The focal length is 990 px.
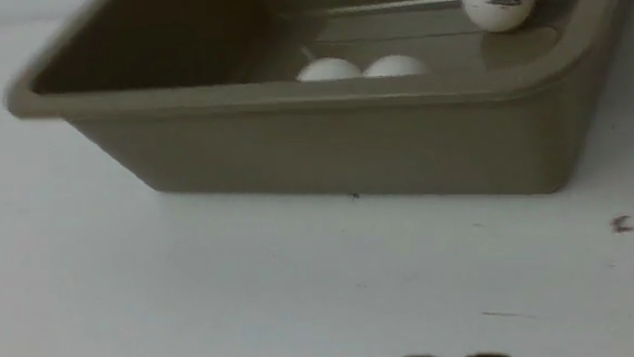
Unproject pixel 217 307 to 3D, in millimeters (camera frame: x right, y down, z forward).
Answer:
(-46, 60, 475)

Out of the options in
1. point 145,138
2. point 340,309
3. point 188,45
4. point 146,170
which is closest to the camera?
point 340,309

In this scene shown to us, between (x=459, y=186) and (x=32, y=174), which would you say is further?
(x=32, y=174)

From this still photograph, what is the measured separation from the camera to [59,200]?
594 mm

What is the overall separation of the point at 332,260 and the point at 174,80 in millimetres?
178

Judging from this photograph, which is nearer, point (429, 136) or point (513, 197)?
point (429, 136)

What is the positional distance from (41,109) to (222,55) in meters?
0.158

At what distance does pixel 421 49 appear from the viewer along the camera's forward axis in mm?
569

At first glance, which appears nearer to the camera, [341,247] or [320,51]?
[341,247]

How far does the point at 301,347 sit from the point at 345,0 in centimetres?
27.0

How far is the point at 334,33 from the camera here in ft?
2.028

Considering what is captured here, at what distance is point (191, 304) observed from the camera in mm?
483

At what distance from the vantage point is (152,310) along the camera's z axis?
0.491 metres

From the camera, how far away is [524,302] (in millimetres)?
406

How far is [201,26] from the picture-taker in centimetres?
61.3

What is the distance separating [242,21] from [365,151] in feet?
0.730

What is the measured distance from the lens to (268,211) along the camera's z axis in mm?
514

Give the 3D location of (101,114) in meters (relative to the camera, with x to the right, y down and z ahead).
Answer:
(-0.097, -0.029, 0.465)

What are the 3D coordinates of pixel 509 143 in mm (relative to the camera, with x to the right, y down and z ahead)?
(80, -15, 410)

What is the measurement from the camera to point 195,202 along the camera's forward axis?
0.542 m

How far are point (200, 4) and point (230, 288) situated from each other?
8.19 inches

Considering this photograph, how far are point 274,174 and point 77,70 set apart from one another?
0.413 ft

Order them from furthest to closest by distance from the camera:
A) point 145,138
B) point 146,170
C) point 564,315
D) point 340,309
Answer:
point 146,170, point 145,138, point 340,309, point 564,315
